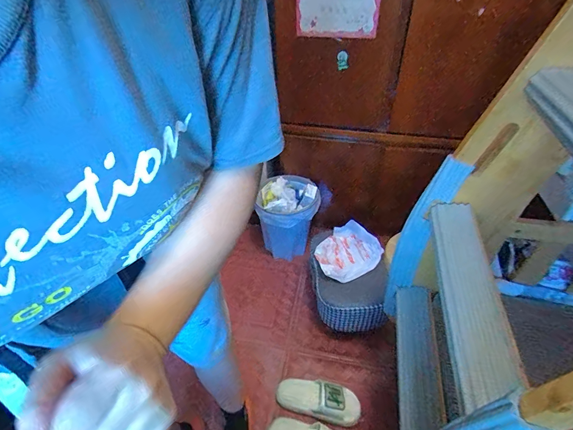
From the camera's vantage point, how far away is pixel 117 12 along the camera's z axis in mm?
175

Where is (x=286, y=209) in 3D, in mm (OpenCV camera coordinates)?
(1, -22, 1258)

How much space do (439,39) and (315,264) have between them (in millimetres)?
756

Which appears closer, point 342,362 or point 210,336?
point 210,336

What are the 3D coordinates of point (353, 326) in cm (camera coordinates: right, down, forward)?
(21.1, 35.0, 105.0)

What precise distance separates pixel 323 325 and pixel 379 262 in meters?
0.32

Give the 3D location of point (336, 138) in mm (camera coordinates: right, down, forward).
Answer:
(207, -317, 1375)

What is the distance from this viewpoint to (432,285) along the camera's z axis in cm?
77.7

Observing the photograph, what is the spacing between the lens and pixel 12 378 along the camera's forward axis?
0.43 meters

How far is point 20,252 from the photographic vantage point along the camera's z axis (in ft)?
0.64

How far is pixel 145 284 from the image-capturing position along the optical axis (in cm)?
29.3

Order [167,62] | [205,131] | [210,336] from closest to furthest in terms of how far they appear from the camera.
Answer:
[167,62] < [205,131] < [210,336]

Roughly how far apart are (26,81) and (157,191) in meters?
0.09

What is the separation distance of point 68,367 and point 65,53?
0.585ft

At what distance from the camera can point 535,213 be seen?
31.24 inches

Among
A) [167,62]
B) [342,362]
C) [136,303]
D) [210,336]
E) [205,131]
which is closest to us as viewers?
[167,62]

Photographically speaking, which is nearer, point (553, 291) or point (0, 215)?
point (0, 215)

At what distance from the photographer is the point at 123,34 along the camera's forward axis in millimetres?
182

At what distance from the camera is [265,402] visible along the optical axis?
1.02m

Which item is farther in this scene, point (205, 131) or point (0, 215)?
point (205, 131)

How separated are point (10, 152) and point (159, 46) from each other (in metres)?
0.10

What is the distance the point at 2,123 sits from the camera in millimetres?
166

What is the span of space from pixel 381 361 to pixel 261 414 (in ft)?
1.33
